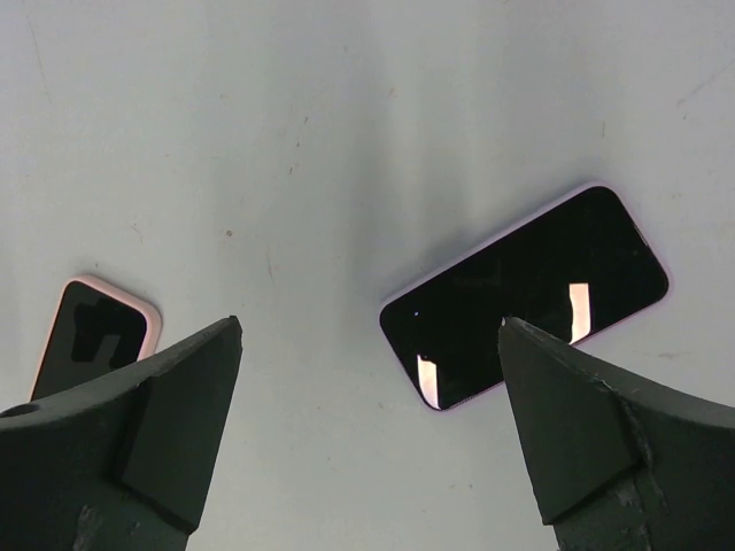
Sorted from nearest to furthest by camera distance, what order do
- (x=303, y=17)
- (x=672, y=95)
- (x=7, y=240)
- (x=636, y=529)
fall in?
(x=636, y=529) → (x=672, y=95) → (x=303, y=17) → (x=7, y=240)

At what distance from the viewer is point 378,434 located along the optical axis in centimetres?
27.6

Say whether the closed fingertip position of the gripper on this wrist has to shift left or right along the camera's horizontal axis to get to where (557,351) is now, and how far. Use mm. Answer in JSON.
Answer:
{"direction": "right", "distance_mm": 47}

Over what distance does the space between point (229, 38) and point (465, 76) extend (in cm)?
15.0

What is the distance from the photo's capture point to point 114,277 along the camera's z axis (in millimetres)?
307

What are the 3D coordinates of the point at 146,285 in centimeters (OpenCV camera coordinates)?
(-15.3, 0.5, 30.2)

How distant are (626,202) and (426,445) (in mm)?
179

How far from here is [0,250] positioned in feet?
1.062

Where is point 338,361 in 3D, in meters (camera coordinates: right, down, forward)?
(-0.021, 0.051, 0.279)

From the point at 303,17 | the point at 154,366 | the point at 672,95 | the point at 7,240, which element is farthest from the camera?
the point at 7,240

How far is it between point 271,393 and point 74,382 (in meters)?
0.142

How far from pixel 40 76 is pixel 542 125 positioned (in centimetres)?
33.6

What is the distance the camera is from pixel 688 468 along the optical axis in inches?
2.41

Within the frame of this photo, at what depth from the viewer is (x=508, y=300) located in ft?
0.805

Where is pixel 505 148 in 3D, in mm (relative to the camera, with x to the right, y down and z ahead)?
(75, -73, 252)

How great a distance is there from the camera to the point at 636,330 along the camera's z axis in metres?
0.244

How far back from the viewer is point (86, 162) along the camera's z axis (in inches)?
12.03

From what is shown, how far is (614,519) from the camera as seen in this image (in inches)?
3.16

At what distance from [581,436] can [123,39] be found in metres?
0.349

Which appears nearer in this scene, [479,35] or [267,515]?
[479,35]

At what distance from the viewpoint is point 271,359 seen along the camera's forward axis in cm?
28.8

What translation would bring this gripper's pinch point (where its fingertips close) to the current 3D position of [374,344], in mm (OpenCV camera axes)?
(3, 24, 124)

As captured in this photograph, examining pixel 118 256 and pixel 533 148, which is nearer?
pixel 533 148

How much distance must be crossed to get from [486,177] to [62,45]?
11.80 inches

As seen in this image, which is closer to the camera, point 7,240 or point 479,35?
point 479,35

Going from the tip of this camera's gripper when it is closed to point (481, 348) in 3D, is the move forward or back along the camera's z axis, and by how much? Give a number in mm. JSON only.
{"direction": "forward", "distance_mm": 100}

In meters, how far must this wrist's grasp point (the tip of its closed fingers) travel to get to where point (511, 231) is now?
0.128
